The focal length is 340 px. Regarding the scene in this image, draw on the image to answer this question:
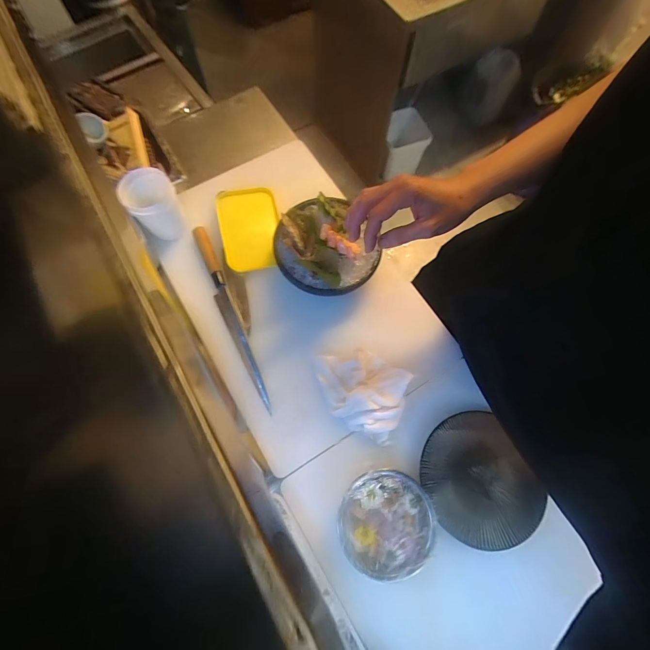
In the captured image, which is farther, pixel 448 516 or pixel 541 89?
pixel 541 89

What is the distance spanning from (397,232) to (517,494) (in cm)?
45.0

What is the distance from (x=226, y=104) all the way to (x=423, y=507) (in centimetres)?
91.3

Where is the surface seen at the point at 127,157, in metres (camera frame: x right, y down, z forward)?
(-0.382, -0.324, 0.653)

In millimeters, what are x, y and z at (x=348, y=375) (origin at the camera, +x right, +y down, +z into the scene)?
(40, 87, 580)

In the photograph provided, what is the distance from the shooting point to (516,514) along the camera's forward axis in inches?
20.46

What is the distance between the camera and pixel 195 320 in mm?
627

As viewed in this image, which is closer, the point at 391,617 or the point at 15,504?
the point at 15,504

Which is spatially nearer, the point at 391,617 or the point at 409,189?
the point at 409,189

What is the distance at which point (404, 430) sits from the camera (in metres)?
0.57

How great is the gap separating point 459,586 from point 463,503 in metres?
0.14

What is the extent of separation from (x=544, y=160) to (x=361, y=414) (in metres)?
0.42

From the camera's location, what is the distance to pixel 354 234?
1.466 ft

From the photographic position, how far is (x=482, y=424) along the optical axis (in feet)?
1.84

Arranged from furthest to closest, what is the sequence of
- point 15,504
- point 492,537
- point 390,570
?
point 492,537 → point 390,570 → point 15,504

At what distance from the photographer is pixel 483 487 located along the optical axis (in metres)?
0.54

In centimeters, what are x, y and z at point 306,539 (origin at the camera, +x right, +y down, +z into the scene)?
(-3.0, 34.0, 53.6)

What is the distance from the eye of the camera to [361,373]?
0.58 m

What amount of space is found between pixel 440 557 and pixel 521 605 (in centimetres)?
12.8

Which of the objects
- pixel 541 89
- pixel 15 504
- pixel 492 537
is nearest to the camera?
pixel 15 504

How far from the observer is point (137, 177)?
2.013 feet

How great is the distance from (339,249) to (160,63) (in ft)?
2.89

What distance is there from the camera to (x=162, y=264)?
67.3cm
